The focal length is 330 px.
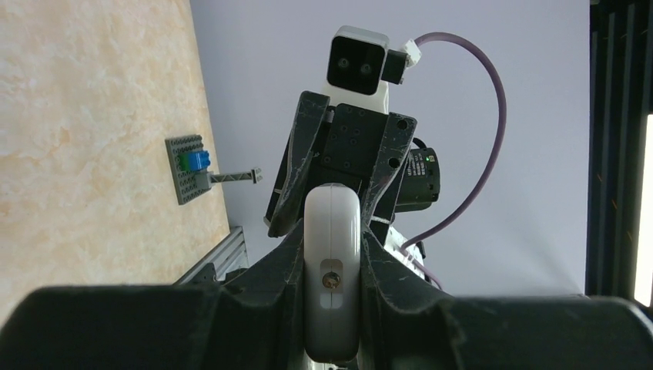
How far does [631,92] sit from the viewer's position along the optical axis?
78.36 inches

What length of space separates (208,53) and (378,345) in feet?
3.064

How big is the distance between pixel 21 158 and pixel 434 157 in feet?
1.437

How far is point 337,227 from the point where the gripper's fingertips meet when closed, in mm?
53

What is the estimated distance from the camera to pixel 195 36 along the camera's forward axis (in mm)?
786

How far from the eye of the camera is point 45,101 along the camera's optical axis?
390 mm

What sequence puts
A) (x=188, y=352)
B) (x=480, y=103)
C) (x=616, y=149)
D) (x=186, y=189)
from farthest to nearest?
(x=616, y=149) → (x=480, y=103) → (x=186, y=189) → (x=188, y=352)

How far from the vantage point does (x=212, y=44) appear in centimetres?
85.4

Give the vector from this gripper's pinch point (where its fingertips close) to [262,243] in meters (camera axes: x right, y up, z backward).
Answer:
(-0.200, -0.149, -0.816)

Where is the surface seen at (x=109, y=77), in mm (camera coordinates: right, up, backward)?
(-335, 162, -496)

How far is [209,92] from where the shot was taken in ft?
2.885

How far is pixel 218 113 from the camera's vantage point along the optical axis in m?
0.890

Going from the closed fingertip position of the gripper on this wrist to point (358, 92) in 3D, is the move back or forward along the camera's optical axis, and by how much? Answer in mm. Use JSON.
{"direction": "forward", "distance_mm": 119}

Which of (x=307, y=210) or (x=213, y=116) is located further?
(x=213, y=116)

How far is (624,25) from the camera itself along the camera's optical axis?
2068mm

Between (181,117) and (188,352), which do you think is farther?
(181,117)

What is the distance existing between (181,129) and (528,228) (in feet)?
2.936

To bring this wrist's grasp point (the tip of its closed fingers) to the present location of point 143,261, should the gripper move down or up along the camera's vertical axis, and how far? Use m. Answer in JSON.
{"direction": "down", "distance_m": 0.104}

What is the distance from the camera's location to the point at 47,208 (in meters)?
0.379

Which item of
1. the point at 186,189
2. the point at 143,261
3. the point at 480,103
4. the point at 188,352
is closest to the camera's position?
the point at 188,352

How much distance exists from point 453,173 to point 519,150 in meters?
0.172

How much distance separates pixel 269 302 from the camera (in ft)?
0.200

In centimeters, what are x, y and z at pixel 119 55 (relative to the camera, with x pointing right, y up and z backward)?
(-33.6, 20.6, -52.1)

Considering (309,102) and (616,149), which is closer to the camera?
(309,102)

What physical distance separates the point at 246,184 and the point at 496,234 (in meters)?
0.698

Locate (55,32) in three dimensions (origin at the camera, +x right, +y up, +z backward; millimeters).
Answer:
(-345, 190, -411)

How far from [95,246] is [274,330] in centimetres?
48.9
